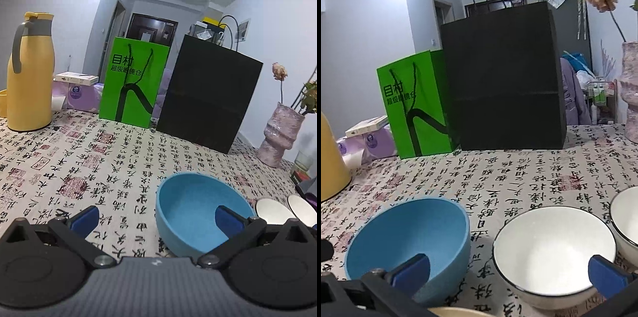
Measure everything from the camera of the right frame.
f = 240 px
With the white bowls at [555, 254] set to zero depth, pixel [560, 170] sits at 206 mm.
With pixel [611, 195] set to zero depth, pixel [549, 155] sits at 174 mm.
With pixel [621, 167] set to zero depth, pixel [595, 87] sits at 1396 mm.
With pixel [613, 125] set to zero depth, pixel [615, 113] sits at 1275 mm.
In the real scene, the white bowls at [555, 254] and pixel [560, 170] are separated by 235 mm, point to point.
Straight-line distance, pixel [615, 113] to pixel [613, 125]: 1538 mm.
Measured point to point, pixel [611, 195] and pixel [595, 87] are 1761 mm apart.
